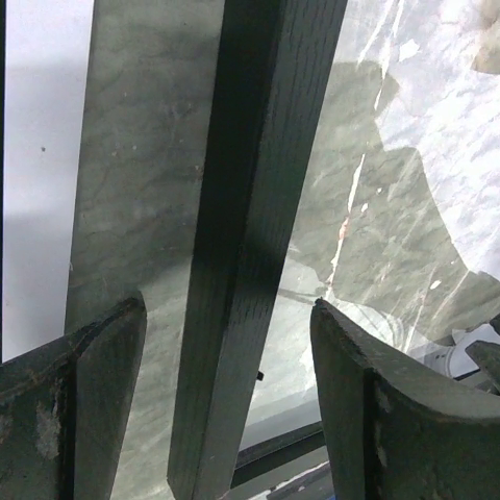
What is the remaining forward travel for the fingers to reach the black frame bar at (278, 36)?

~2.5cm

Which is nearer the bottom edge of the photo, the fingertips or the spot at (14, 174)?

the fingertips

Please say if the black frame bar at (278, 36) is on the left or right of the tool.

right

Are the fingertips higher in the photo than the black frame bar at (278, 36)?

no

